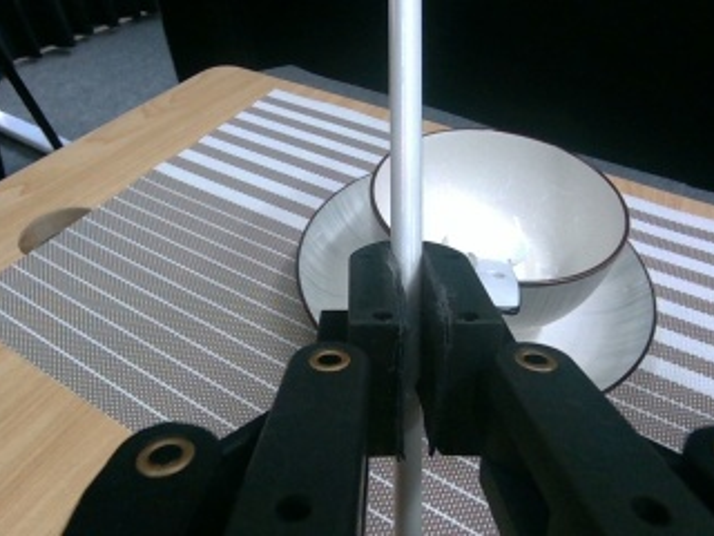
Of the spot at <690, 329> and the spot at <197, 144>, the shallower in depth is the spot at <690, 329>.
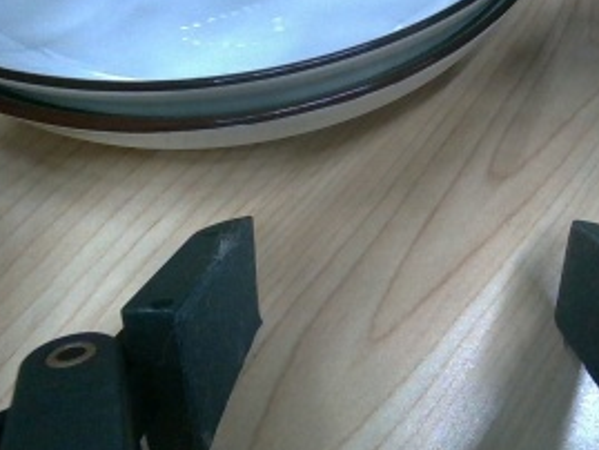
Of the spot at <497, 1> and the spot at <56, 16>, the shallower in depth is the spot at <497, 1>.
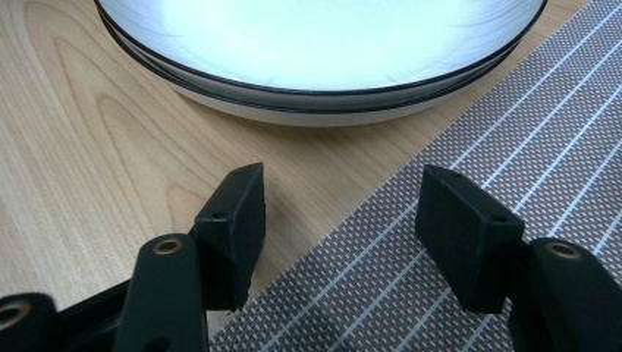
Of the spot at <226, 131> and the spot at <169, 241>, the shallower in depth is the spot at <169, 241>.
